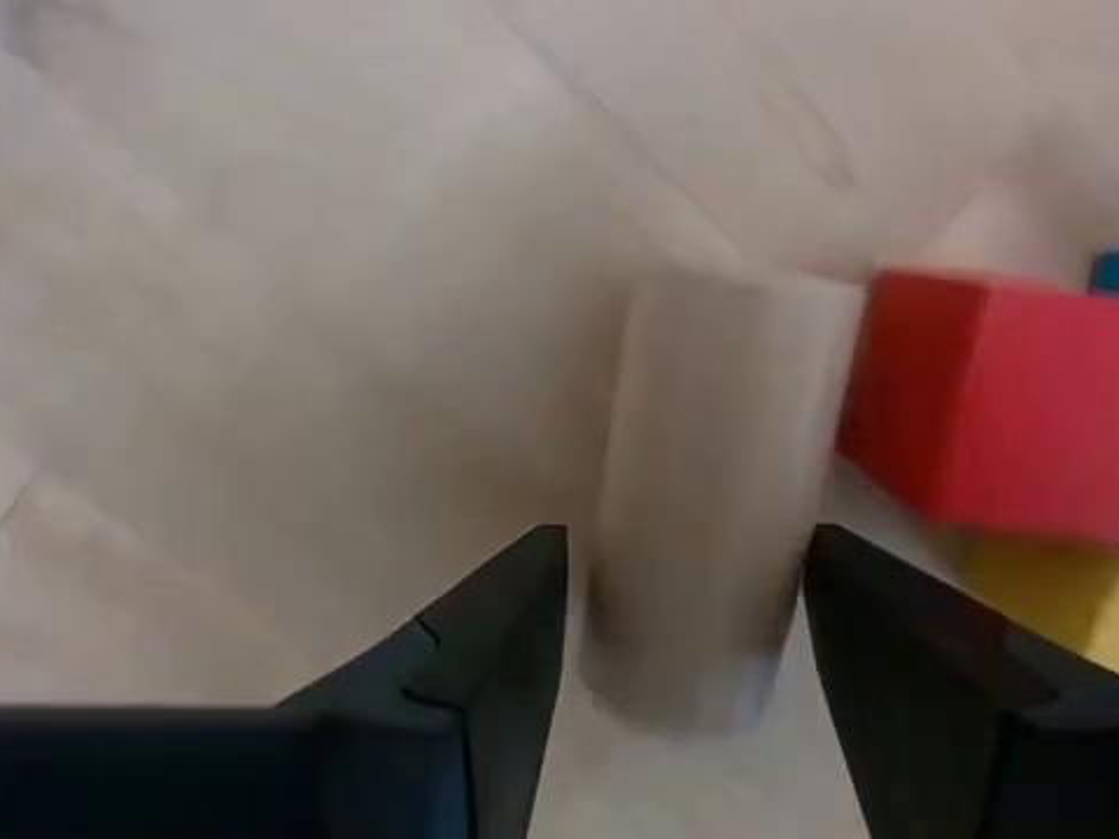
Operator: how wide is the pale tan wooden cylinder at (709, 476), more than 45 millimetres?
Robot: no
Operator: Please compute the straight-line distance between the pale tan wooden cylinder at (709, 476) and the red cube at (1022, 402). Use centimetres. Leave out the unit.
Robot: 3.8
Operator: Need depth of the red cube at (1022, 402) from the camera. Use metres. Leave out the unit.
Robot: 0.089
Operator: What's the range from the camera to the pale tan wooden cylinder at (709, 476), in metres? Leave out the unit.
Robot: 0.091
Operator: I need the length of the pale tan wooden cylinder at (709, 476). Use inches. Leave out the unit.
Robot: 2.3
